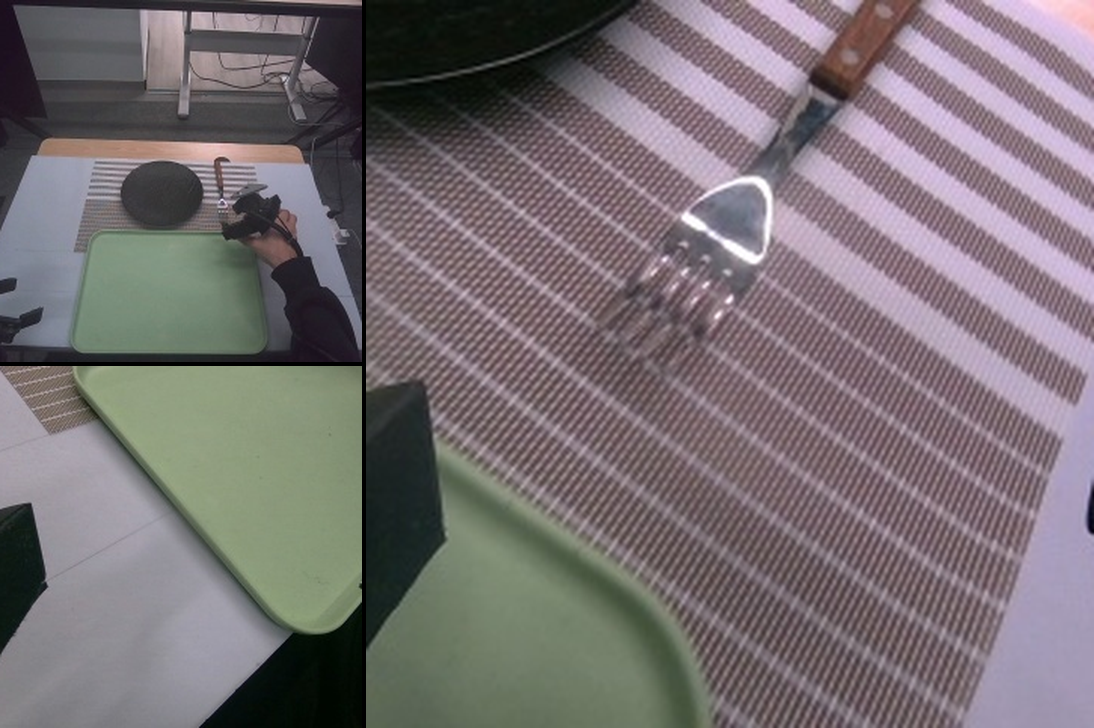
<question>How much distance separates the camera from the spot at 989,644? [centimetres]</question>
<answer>15 cm</answer>
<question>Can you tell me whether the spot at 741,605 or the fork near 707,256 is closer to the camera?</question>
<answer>the spot at 741,605</answer>
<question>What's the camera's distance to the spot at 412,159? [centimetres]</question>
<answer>15 cm</answer>
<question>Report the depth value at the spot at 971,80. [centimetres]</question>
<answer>21 cm</answer>
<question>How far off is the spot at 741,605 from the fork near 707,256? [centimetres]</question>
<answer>8 cm</answer>
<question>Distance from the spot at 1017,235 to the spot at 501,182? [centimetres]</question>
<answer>14 cm</answer>
